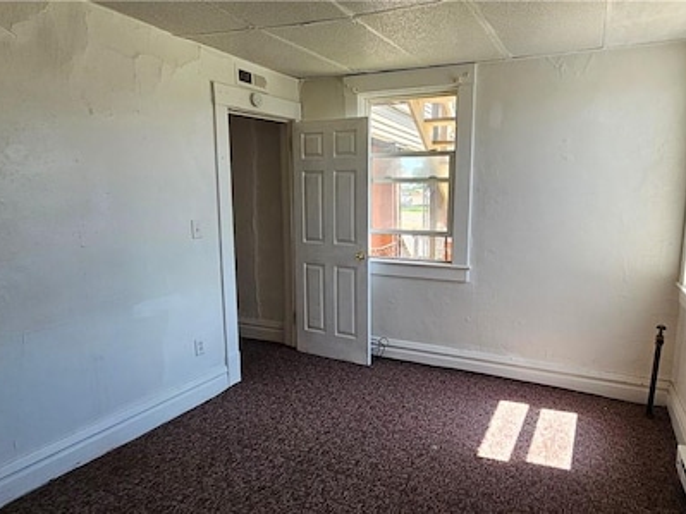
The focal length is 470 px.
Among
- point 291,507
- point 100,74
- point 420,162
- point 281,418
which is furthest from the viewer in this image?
point 420,162

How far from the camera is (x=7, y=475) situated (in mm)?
2247

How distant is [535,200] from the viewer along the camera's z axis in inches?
122

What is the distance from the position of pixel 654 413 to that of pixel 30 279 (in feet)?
11.5

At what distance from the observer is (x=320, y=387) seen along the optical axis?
3364 mm

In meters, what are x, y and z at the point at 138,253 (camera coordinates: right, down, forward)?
(-1.13, -0.02, 2.75)

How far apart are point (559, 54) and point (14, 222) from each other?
3.14m

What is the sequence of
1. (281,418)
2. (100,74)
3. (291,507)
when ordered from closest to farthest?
(291,507), (100,74), (281,418)

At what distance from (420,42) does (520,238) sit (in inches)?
57.3

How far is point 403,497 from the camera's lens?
83.1 inches

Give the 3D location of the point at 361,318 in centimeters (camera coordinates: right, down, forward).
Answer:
(16, 49, 372)

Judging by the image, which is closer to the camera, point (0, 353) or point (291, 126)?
point (0, 353)

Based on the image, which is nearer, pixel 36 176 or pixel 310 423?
pixel 36 176

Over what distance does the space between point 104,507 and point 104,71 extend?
2.07 meters

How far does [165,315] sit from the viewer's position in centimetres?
297

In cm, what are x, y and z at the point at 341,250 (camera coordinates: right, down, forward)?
(0, -5, 375)

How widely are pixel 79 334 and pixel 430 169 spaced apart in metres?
2.47

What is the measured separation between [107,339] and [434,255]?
2.26m

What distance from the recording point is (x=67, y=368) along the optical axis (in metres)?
2.47

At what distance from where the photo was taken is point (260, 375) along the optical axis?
3.63 metres

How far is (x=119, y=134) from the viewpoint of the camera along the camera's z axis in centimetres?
260

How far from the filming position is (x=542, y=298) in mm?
3193

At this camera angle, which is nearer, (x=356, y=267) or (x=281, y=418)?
(x=281, y=418)
